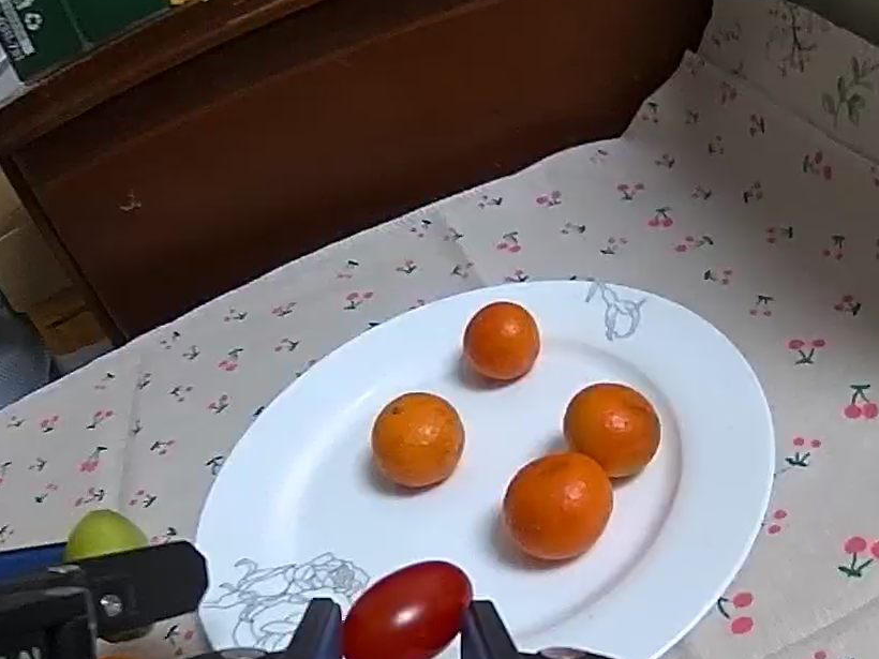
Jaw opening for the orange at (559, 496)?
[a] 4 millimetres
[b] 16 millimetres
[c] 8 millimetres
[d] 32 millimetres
[d] 32 millimetres
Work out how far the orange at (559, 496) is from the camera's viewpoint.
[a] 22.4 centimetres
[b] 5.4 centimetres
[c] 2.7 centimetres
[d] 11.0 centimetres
[a] 22.4 centimetres
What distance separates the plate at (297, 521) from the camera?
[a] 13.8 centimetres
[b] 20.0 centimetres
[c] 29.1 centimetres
[c] 29.1 centimetres
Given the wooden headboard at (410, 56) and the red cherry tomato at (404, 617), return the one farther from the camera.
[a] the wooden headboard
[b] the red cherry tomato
[a] the wooden headboard
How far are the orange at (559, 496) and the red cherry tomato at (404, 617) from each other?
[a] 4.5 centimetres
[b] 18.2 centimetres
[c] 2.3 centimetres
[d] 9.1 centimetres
[d] 9.1 centimetres
